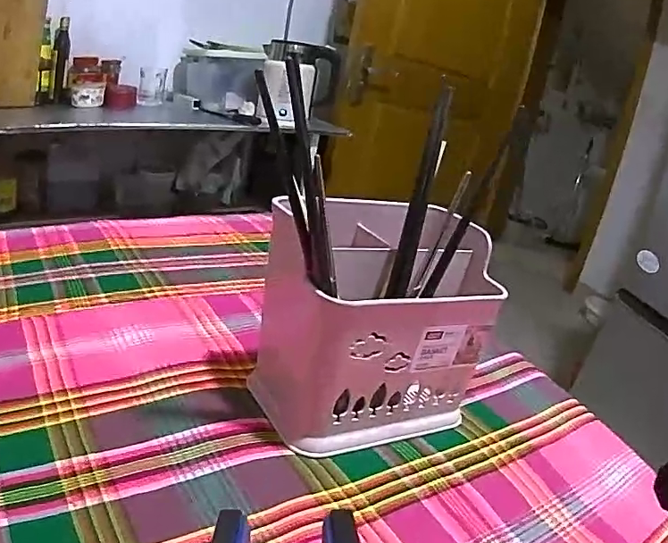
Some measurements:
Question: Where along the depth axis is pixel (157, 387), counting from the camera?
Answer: 363mm

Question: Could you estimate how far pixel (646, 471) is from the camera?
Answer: 395mm

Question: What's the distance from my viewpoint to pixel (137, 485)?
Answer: 279mm

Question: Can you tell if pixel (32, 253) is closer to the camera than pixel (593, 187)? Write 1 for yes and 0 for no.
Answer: 1

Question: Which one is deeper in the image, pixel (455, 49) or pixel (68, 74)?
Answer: Pixel (455, 49)

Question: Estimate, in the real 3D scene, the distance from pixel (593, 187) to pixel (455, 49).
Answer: 2589mm

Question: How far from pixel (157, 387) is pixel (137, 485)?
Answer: 94mm

